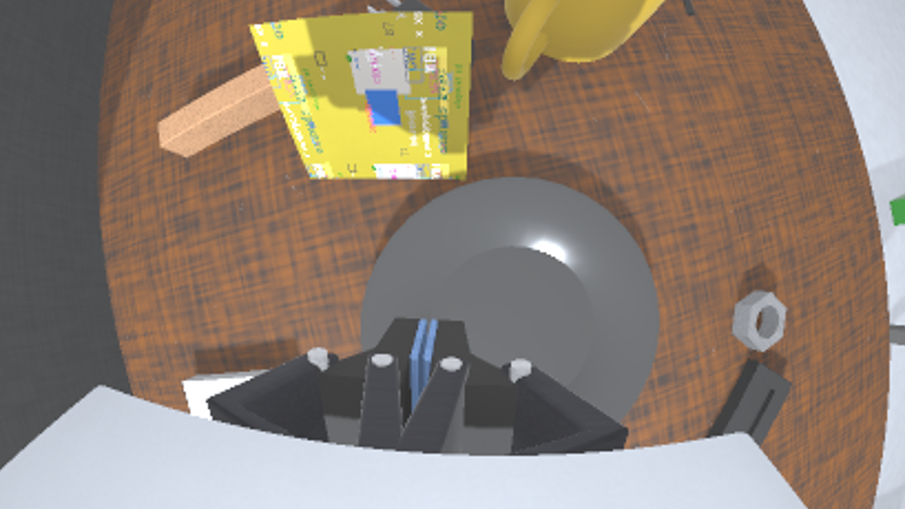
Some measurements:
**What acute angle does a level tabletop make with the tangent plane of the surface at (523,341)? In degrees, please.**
0

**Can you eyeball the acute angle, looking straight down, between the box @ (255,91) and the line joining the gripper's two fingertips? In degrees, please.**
23

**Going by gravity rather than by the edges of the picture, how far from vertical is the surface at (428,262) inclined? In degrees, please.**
70

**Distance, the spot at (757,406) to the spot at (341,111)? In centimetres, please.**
30

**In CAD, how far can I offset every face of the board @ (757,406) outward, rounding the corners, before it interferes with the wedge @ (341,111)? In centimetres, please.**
21

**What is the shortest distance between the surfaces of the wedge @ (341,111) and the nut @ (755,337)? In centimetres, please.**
18

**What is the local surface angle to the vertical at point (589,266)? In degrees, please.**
65

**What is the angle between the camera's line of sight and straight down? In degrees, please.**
2

